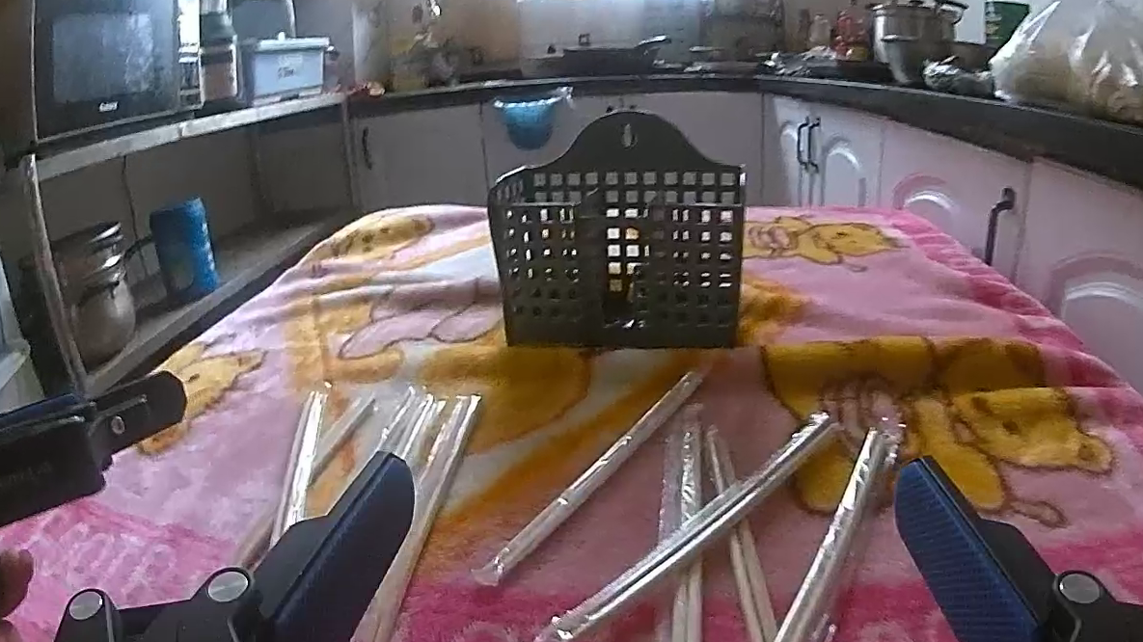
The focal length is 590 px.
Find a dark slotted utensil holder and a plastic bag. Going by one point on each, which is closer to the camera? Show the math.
Dark slotted utensil holder: at (620, 235), depth ≈ 41.1 cm
Plastic bag: at (1086, 52), depth ≈ 49.5 cm
Compare the depths: 41.1 < 49.5
Closer: dark slotted utensil holder
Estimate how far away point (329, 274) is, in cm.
60.8
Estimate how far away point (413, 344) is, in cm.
43.9
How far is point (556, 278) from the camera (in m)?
0.417
